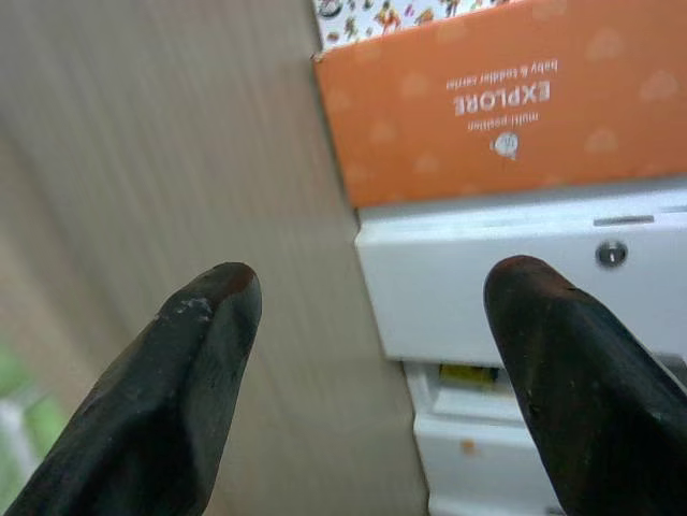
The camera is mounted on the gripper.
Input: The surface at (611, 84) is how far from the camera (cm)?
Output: 30.3 cm
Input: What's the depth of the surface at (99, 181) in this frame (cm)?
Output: 17.3 cm
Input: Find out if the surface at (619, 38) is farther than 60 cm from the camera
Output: nope
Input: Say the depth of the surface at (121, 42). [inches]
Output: 7.3 in
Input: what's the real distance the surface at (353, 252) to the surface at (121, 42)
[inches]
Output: 10.5 in
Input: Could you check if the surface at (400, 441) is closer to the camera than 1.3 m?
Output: yep
